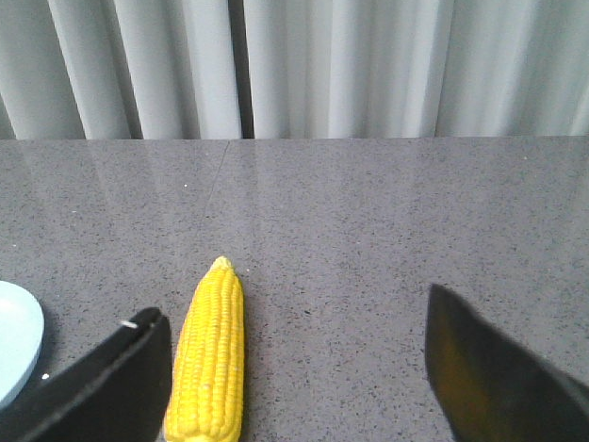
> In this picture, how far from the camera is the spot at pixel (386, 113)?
70.4 cm
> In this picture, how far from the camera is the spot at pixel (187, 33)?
64.7 cm
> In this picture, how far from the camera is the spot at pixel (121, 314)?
41.7 cm
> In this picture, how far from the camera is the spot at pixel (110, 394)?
8.3 cm
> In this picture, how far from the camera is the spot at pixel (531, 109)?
70.1 cm
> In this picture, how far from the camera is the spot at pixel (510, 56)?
63.8 cm
